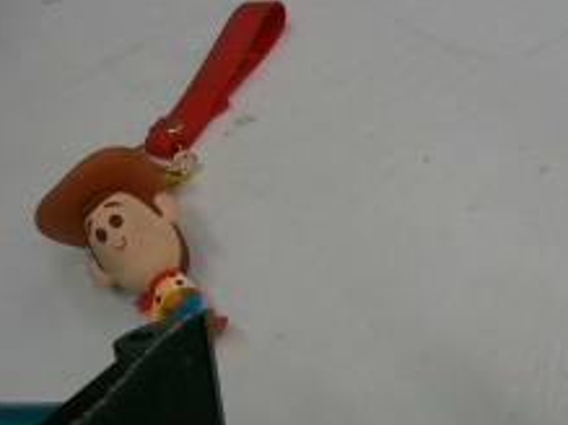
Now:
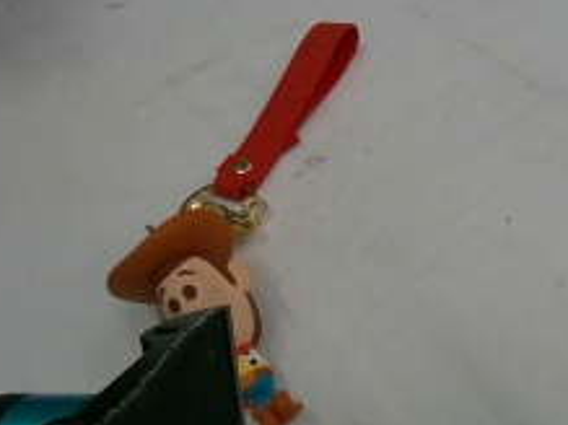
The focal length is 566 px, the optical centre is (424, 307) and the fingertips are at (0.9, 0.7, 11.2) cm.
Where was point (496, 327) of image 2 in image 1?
[414, 247]
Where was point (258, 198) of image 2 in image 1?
[188, 152]
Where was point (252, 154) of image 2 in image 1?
[183, 116]
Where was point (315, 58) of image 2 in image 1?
[242, 31]
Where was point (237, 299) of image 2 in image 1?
[163, 228]
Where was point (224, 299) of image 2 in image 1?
[151, 228]
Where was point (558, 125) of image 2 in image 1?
[473, 79]
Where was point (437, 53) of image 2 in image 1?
[360, 26]
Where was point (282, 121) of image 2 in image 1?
[212, 88]
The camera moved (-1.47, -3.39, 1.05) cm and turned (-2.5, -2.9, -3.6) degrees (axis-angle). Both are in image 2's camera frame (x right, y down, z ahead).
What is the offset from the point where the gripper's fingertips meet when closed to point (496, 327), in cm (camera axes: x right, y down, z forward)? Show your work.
Same point in image 1: (414, 247)
Lens distortion: small
Without the rotation = (414, 247) rotated by (2.5, 2.9, 3.6) degrees = (447, 222)
Parallax in y = 222 - 327 = -105 px
Pixels from centre = 222 - 307 = -85 px
Depth = (focal length · move down - pixels from centre · move ahead) / parallax = (566 · (-3.39) - (-85) · 1.05) / (-105) = (-1918.74 - (-89.25)) / (-105) = -1829.49 / (-105) = 17.4 cm
Right of the camera = (x - centre x) · depth / focal length = (496 - 424) · 17.4 / 566 = 2.2 cm
Down from the camera = (y - centre y) · depth / focal length = (327 - 307) · 17.4 / 566 = 0.6 cm
From the fingertips = (right, down, depth) - fingertips = (2.2, 0.6, 17.4) - (0.9, 0.7, 11.2) = (1.3, -0.1, 6.2) cm
Between the fingers? no
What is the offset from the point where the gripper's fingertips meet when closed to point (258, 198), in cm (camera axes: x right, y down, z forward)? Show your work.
Same point in image 1: (188, 152)
Lens distortion: small
Without the rotation = (188, 152) rotated by (2.5, 2.9, 3.6) degrees = (229, 115)
Parallax in y = 115 - 198 = -83 px
Pixels from centre = 115 - 307 = -192 px
Depth = (focal length · move down - pixels from centre · move ahead) / parallax = (566 · (-3.39) - (-192) · 1.05) / (-83) = (-1918.74 - (-201.6)) / (-83) = -1717.14 / (-83) = 20.7 cm
Right of the camera = (x - centre x) · depth / focal length = (258 - 424) · 20.7 / 566 = -6.1 cm
Down from the camera = (y - centre y) · depth / focal length = (198 - 307) · 20.7 / 566 = -4.0 cm
From the fingertips = (right, down, depth) - fingertips = (-6.1, -4.0, 20.7) - (0.9, 0.7, 11.2) = (-7.0, -4.7, 9.5) cm
Between the fingers? no
